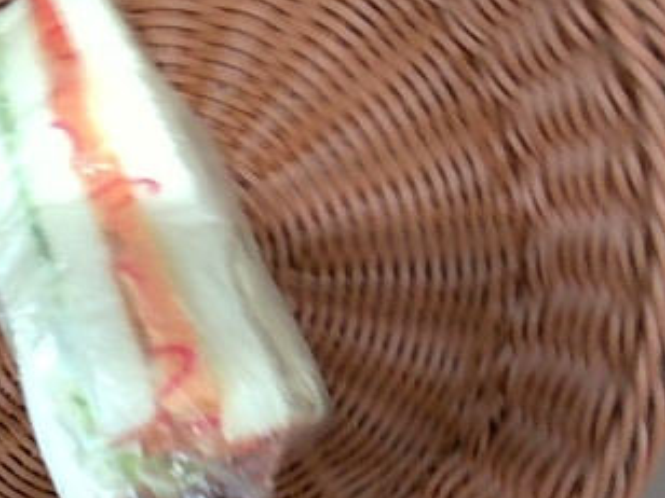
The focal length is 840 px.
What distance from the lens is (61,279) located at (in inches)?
7.25

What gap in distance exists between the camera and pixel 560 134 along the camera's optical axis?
0.245m

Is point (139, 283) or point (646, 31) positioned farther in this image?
point (646, 31)

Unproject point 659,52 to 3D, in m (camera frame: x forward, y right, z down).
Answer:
(0.219, 0.079, -0.047)

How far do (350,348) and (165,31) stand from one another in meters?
0.112

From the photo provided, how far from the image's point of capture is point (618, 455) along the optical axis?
23.4 centimetres

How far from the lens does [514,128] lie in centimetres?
25.7

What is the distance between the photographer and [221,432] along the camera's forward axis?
179mm

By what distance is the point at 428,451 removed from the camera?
272 mm

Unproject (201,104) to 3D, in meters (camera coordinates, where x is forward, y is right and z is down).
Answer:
(0.258, -0.040, -0.043)

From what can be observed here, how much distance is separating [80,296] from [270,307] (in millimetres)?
44

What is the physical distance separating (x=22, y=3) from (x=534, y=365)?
0.580 feet

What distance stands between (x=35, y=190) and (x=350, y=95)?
10.5 centimetres

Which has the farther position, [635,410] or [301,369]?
[635,410]

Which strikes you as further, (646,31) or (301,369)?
(646,31)

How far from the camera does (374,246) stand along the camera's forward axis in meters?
0.264

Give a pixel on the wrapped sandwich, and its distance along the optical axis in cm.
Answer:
(124, 326), 18.1 cm

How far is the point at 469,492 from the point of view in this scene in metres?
0.263
